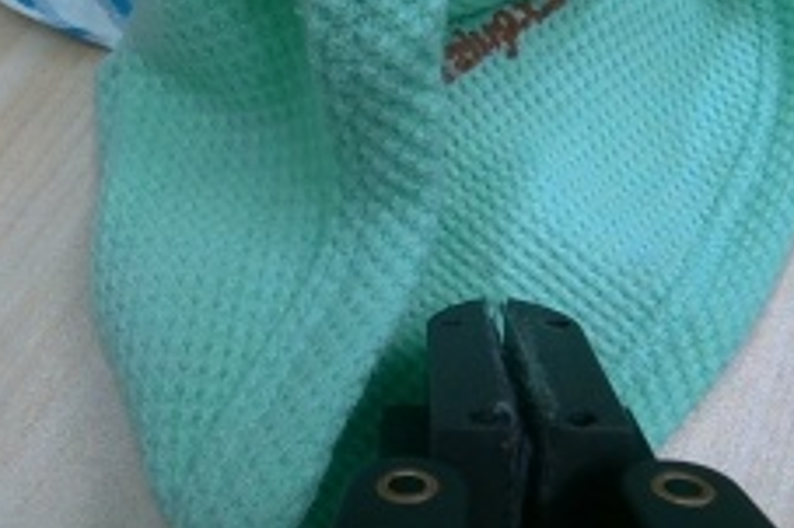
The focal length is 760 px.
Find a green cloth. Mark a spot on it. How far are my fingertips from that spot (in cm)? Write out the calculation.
Where the fingertips would meet: at (495, 369), depth ≈ 11.4 cm
Green cloth: at (470, 124), depth ≈ 10.7 cm
Ahead = object depth - fingertip depth = 10.7 - 11.4 = -0.7 cm
Right of the fingertips ≈ -0.4 cm
Down from the fingertips ≈ -3.5 cm
Total distance = √(ahead² + right² + down²) = √((-0.7)² + (-0.4)² + (-3.5)²) = 3.6 cm
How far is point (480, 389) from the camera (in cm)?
8.0
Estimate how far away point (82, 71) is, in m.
0.13
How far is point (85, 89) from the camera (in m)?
0.12
